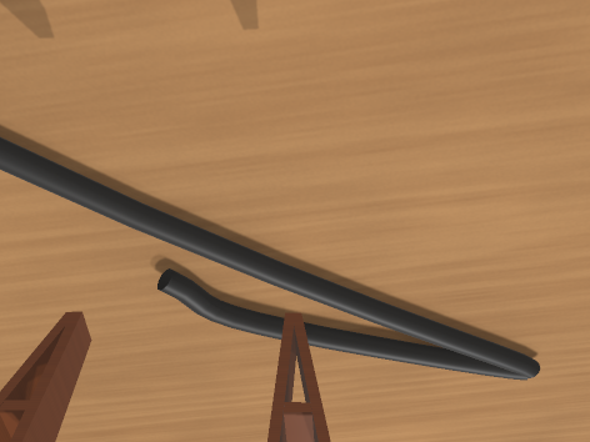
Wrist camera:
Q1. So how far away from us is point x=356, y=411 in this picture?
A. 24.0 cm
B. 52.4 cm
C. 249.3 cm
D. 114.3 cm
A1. A

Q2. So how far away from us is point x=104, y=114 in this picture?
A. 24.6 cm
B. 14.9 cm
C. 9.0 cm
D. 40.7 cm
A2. B

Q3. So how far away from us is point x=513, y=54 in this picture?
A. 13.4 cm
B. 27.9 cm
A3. A

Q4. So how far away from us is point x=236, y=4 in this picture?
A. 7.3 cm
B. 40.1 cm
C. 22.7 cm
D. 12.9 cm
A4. D

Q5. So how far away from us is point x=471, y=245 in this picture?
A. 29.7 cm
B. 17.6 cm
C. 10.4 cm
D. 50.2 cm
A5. B

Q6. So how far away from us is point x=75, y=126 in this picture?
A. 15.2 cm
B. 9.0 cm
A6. A

